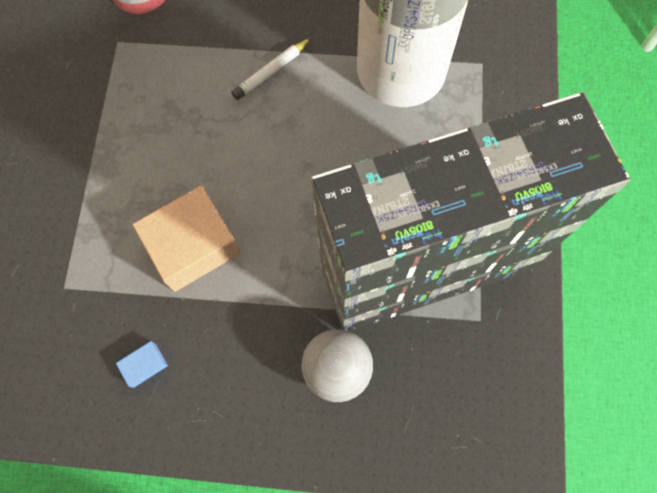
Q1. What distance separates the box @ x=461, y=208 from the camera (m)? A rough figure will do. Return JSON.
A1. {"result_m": 0.35}

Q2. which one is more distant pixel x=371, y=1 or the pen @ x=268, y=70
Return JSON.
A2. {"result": "pen @ x=268, y=70"}

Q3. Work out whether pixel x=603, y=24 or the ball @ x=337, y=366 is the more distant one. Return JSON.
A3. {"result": "pixel x=603, y=24"}

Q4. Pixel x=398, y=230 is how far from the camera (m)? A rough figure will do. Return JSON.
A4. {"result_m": 0.35}

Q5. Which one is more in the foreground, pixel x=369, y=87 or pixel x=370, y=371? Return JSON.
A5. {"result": "pixel x=370, y=371"}

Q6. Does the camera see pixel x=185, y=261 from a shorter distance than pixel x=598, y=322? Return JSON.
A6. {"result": true}

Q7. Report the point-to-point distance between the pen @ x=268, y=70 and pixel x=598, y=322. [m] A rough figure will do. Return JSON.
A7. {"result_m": 0.99}

